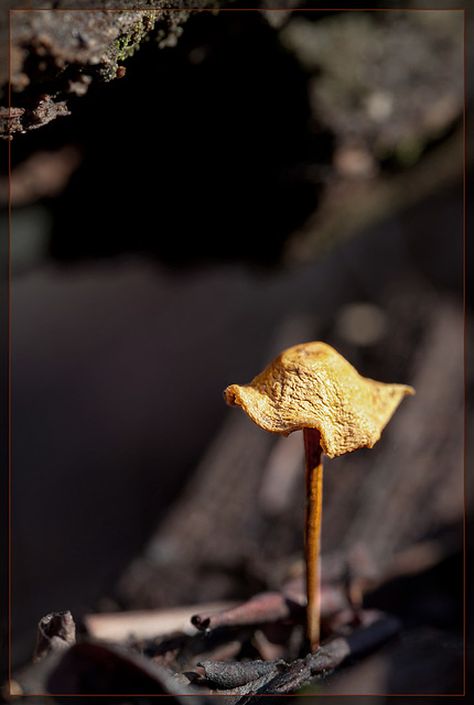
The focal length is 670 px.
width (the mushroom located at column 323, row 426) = 20 millimeters.
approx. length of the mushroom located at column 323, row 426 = 39 millimeters.
